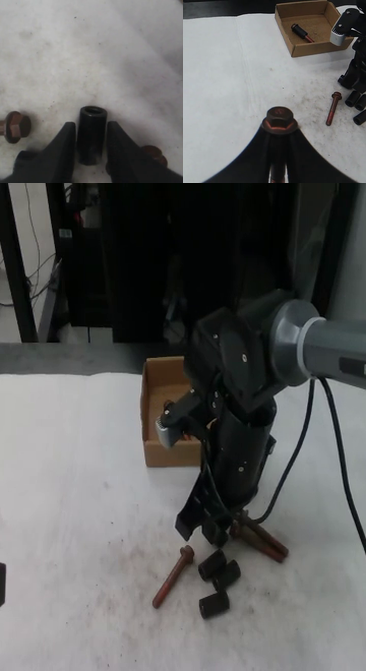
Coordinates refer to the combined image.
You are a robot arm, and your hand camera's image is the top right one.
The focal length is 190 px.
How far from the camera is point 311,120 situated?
14.38 inches

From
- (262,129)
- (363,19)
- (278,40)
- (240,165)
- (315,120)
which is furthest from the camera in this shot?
(278,40)

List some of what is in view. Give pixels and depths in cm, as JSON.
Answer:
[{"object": "cardboard box", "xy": [316, 49], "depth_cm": 44.3}, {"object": "bolt", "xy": [279, 119], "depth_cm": 9.9}]

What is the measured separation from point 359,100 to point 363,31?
0.473 feet

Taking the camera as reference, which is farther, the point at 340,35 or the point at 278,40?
the point at 278,40

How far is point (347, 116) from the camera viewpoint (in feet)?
1.240

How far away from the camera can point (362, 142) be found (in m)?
0.353

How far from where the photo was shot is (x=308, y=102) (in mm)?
384

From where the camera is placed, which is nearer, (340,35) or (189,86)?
(340,35)

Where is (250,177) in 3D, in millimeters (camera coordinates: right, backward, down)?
(-8, -64, 28)

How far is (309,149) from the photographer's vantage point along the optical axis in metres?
0.085

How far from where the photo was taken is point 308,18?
527mm

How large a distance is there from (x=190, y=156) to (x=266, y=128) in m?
0.255

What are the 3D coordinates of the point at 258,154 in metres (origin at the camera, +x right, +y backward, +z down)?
(-0.007, -0.081, 0.026)

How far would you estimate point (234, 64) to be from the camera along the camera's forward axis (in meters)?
0.414

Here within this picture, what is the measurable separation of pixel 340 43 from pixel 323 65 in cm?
11.9

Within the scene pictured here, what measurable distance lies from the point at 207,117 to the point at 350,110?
11.02 inches

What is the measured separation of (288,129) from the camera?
103mm
